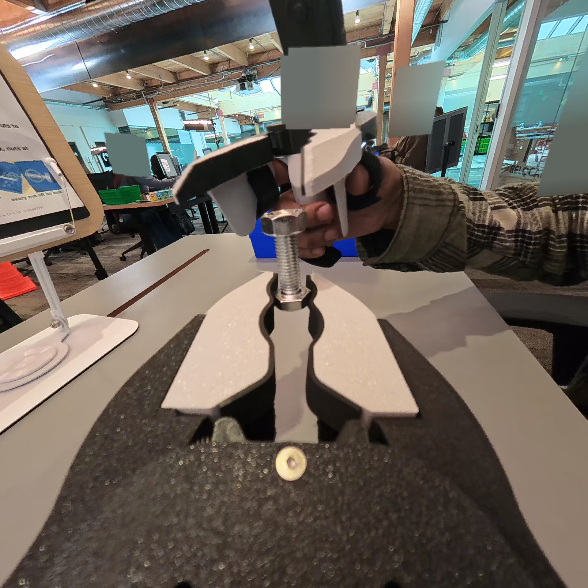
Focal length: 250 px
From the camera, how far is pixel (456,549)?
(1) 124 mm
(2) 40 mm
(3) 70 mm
(2)
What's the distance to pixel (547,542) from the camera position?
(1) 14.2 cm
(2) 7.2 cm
(1)
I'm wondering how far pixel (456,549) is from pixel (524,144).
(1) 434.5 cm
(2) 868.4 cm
(1)
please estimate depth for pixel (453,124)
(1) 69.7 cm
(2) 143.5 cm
(2)
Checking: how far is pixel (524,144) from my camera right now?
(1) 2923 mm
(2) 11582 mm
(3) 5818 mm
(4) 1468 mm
(1)
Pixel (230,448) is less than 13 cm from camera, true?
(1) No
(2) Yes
(2)
